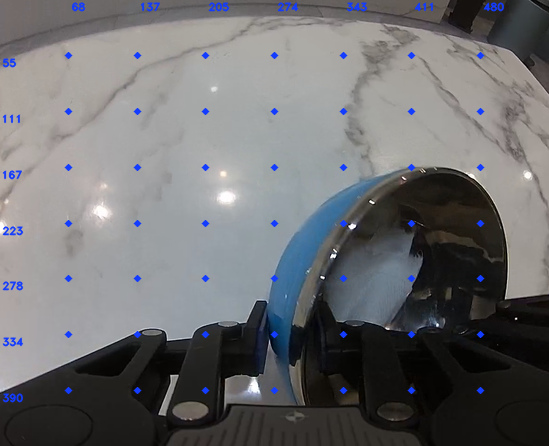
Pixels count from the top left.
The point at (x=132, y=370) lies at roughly 7 cm from the camera.
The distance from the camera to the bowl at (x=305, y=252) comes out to 11 cm.
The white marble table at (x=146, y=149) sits 25 cm from the camera.
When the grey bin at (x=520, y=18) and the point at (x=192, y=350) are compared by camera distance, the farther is the grey bin at (x=520, y=18).
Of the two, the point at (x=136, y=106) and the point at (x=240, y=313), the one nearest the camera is the point at (x=240, y=313).
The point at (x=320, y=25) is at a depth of 38 cm.
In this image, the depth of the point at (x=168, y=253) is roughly 21 cm.
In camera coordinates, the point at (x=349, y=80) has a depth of 32 cm.
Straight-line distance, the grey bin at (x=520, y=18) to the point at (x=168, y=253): 177 cm.
